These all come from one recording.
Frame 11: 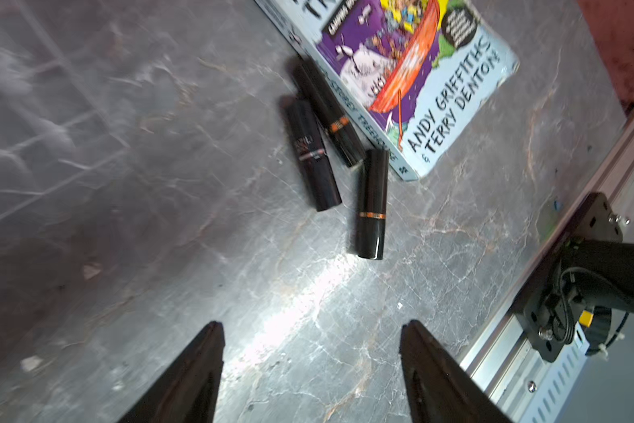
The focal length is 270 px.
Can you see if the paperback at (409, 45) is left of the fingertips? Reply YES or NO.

NO

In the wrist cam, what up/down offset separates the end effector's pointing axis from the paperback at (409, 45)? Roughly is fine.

up 81 mm

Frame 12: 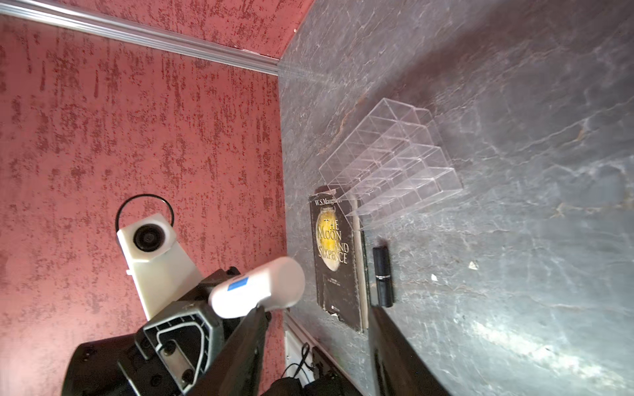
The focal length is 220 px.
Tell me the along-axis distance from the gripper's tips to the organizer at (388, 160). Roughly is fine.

roughly 237 mm

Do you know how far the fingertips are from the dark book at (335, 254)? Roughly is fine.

roughly 317 mm

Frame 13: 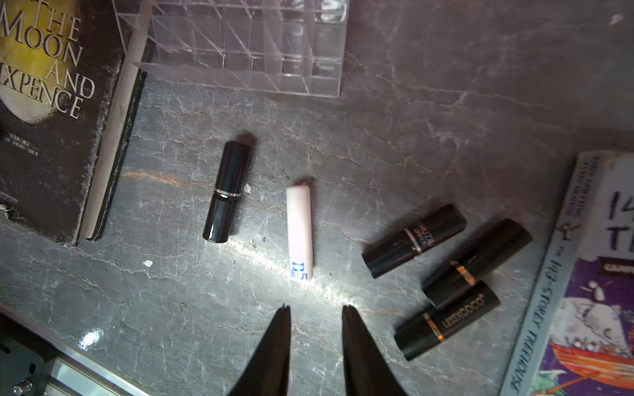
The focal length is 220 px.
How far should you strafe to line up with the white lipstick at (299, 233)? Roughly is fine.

left 12 mm

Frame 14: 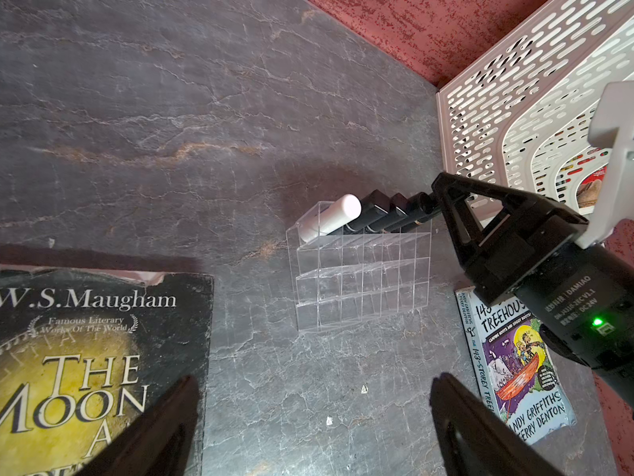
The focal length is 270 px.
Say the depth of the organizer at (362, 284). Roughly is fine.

roughly 307 mm

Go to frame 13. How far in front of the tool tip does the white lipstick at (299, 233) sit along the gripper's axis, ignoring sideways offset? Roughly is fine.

roughly 78 mm

